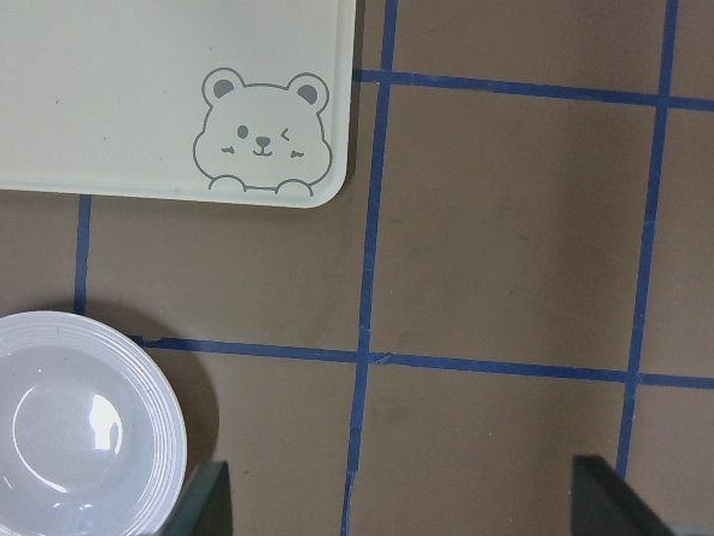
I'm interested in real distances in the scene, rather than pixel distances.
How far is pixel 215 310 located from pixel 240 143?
0.475 feet

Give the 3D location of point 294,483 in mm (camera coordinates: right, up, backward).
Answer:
(-55, -191, -497)

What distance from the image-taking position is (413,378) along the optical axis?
492 millimetres

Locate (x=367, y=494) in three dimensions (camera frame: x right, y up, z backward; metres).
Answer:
(0.009, -0.201, -0.499)

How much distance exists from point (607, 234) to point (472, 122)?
152mm

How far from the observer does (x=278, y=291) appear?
0.484 m

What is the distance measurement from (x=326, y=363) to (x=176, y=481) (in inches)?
6.10

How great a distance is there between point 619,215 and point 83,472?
1.687ft

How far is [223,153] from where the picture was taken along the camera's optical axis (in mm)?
472

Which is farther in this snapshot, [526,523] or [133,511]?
[526,523]

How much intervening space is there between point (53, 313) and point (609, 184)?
1.551ft

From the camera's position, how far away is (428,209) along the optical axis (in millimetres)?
481

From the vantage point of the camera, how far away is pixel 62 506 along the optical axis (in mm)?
481

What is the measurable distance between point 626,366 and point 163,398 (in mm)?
397

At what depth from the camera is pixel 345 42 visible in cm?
46.7

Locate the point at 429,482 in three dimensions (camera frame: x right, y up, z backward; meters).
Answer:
(0.065, -0.191, -0.499)

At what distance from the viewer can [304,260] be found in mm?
482

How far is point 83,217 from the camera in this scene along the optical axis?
0.476 m

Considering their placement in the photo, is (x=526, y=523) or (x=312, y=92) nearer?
(x=312, y=92)

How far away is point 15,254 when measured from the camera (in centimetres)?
47.7
